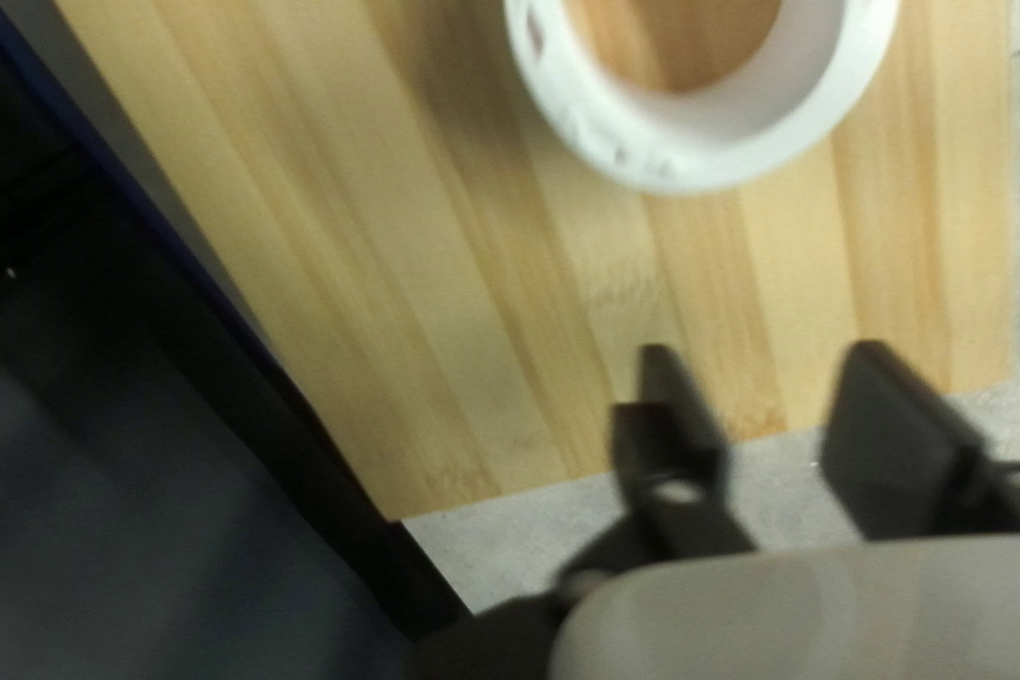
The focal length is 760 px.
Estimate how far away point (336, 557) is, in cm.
57.9
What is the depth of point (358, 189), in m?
0.187
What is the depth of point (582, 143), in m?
0.137
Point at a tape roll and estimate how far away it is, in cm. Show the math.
Position in the image: (675, 144)
Edge pixels: (534, 97), (859, 97)
Apparent size = 859 - 534 = 325 px
Physical size ≈ 5.6 cm
Distance from the camera = focal length * physical size / apparent size = 760 * 5.6 / 325 = 13.1 cm
